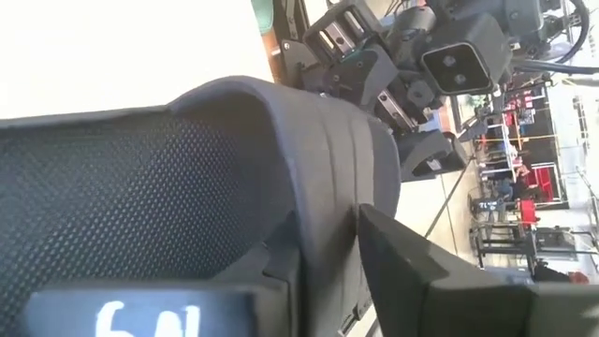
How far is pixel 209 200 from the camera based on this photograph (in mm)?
125

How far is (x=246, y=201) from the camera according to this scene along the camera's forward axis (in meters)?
0.128

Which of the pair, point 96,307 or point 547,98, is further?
point 547,98

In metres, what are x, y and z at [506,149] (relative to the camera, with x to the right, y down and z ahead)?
(3.036, -0.291, 4.400)

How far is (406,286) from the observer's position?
65 mm

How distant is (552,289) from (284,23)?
1.504 feet

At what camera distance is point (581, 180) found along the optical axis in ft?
13.032

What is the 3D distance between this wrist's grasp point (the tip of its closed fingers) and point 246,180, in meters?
0.039

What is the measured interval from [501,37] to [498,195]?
5.009 metres

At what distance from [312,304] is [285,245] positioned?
0.67 inches

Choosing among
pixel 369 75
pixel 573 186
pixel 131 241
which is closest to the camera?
pixel 131 241

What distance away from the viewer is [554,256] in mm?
3951

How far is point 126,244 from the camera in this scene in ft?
0.368

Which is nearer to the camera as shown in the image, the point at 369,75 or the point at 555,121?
the point at 369,75

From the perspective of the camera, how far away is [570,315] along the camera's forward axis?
3.6 centimetres

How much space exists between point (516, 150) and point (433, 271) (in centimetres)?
531.2

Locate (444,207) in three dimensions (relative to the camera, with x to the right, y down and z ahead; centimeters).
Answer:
(173.2, 45.2, 360.7)

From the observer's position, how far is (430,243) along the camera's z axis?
0.241 feet

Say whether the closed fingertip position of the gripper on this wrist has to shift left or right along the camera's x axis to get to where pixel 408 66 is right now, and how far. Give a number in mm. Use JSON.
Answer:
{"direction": "right", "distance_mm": 82}

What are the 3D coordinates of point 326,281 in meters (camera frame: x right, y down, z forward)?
(0.008, 0.030, 0.082)

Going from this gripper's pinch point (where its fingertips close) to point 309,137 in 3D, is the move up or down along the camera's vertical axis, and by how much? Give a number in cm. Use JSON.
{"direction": "up", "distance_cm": 2.7}

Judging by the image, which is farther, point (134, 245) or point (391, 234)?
point (134, 245)

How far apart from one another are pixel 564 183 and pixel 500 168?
2.480 feet

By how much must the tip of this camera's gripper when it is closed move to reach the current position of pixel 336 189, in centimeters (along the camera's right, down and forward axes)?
(0.1, -1.3, -2.0)

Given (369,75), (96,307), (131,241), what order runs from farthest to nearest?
(369,75)
(131,241)
(96,307)

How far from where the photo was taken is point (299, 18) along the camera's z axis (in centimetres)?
45.0
